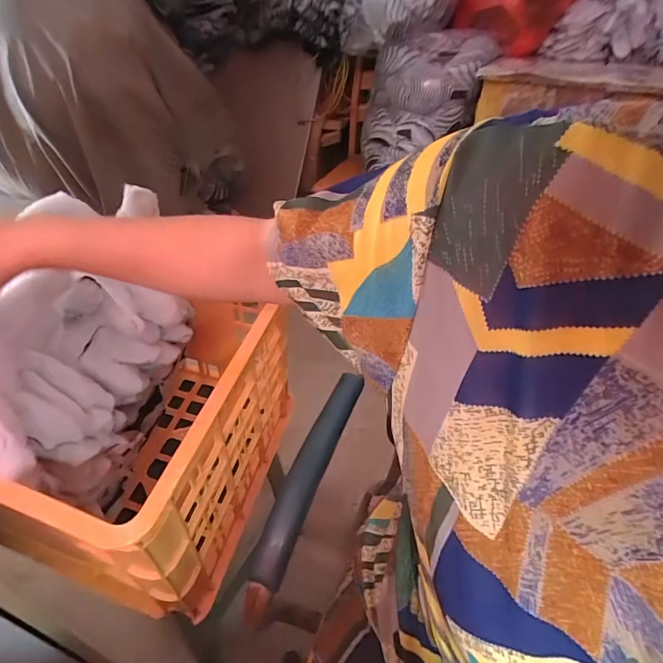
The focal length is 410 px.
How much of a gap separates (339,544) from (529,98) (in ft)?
4.092

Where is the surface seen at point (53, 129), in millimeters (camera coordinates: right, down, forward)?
(-691, -502, 935)

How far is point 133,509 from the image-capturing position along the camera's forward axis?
58.7cm

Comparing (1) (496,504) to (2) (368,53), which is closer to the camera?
(1) (496,504)

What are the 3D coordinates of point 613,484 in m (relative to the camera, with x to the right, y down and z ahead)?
(0.110, 0.060, 0.180)

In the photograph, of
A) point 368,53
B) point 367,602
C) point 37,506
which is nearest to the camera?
point 37,506

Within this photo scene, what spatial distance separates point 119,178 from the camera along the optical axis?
1.078 m

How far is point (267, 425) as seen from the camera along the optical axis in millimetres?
655

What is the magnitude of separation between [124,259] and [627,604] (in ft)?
1.191

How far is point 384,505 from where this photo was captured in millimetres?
513

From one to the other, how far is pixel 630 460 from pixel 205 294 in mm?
316

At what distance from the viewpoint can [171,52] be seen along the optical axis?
1079 mm

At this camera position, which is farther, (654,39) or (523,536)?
(654,39)

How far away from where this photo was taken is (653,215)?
15.9 centimetres

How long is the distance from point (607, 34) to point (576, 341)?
1.440m

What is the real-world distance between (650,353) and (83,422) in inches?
18.94

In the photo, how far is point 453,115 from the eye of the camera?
1303 millimetres

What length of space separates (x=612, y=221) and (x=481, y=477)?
13.2 centimetres

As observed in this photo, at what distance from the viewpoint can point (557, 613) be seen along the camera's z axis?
215 mm

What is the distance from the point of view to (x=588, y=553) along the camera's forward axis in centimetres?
19.5

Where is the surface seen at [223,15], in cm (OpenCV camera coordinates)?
(-41.6, -120.9, 148.7)

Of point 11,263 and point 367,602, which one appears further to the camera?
point 367,602

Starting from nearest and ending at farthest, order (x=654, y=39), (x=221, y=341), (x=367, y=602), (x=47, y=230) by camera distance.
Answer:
(x=47, y=230), (x=367, y=602), (x=221, y=341), (x=654, y=39)
